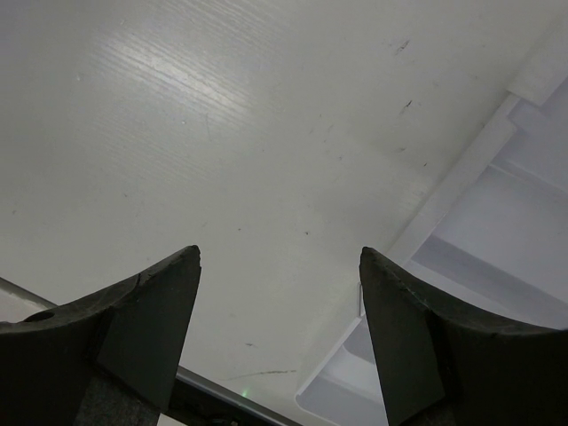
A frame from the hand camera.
### is the point at (280, 198) more distant from the lens than the point at (286, 343)
(yes/no)
No

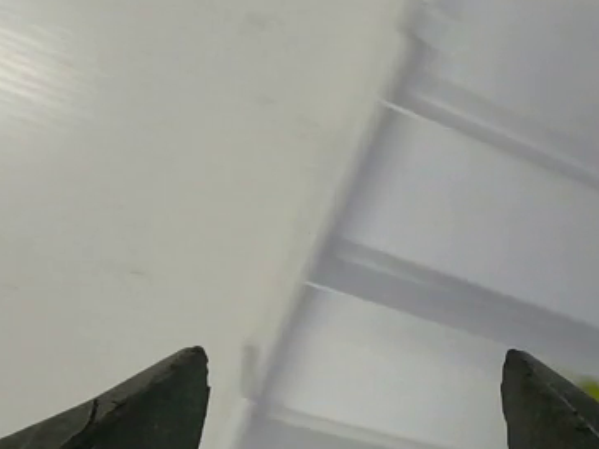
### is the point at (396, 297) more distant from the lens than the point at (161, 426)
(yes/no)
Yes

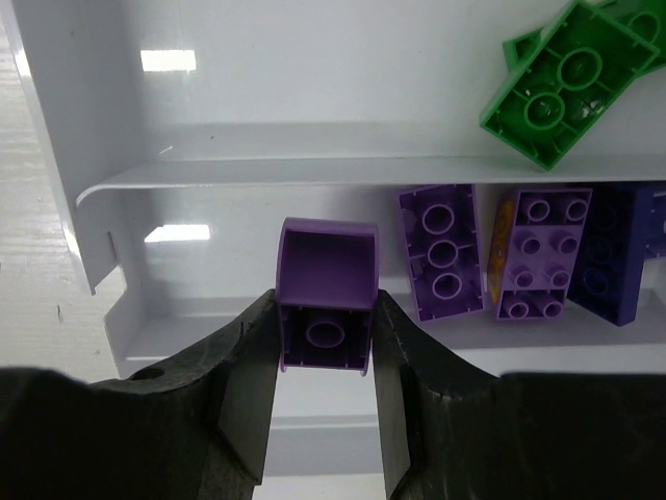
### is the point at (3, 199) more distant from the lens than the point at (32, 109)
(yes/no)
Yes

